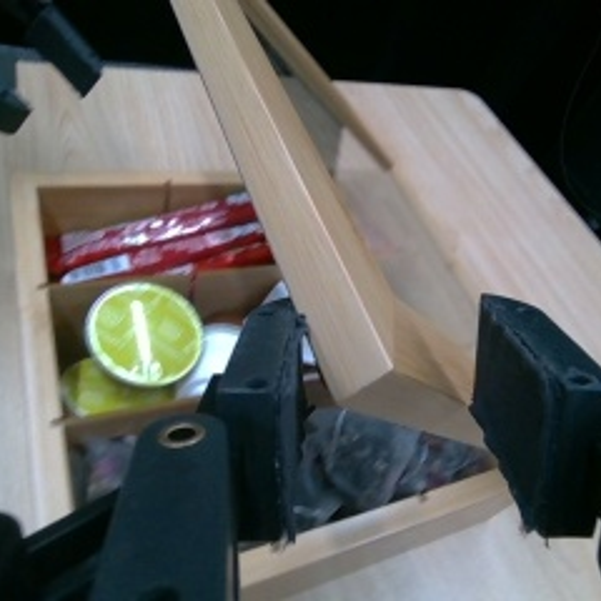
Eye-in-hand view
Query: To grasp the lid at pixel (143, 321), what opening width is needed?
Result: approximately 2.0 in
